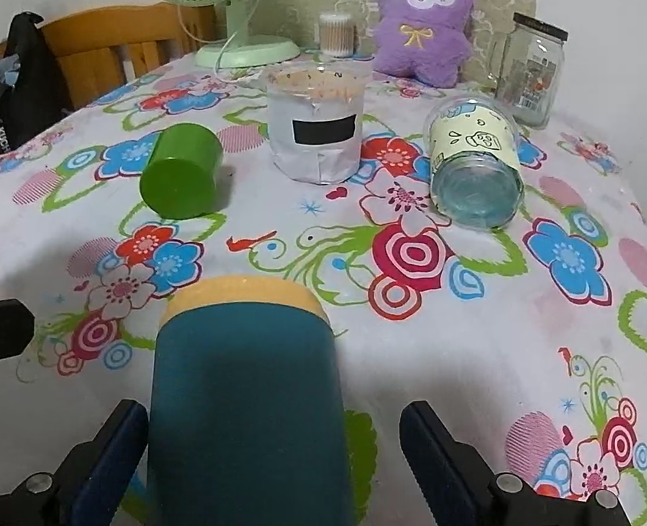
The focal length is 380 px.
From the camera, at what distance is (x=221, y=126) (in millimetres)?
342

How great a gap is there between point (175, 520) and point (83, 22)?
3.435ft

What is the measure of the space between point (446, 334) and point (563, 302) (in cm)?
9.4

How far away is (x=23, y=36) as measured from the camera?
0.618m

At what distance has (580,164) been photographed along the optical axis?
1.180 feet

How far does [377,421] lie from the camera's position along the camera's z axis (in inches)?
5.88

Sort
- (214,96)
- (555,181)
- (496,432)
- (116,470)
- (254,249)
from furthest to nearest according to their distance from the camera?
1. (214,96)
2. (555,181)
3. (254,249)
4. (496,432)
5. (116,470)

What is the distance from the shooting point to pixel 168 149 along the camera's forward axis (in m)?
0.214

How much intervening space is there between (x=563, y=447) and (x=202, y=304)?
0.175 meters

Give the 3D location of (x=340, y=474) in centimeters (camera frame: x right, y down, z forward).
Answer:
(0.6, 6.0, 9.7)

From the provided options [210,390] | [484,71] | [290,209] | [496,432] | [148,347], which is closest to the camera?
[210,390]

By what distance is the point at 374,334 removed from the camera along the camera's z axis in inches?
7.13

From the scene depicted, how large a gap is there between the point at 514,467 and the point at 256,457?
12.1 centimetres

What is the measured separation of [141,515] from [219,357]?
8.1 centimetres

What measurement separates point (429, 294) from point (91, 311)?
0.189 metres

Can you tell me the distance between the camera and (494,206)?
9.06 inches

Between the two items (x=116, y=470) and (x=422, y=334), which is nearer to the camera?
(x=116, y=470)

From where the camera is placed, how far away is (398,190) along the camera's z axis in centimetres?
26.8

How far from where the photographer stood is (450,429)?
0.147 m

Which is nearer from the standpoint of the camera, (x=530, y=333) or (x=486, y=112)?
(x=530, y=333)

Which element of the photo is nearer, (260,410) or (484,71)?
(260,410)

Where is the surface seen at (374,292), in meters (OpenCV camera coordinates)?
(0.027, 0.016, 0.200)

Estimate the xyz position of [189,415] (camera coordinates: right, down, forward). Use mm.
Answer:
(-36, 41, 92)
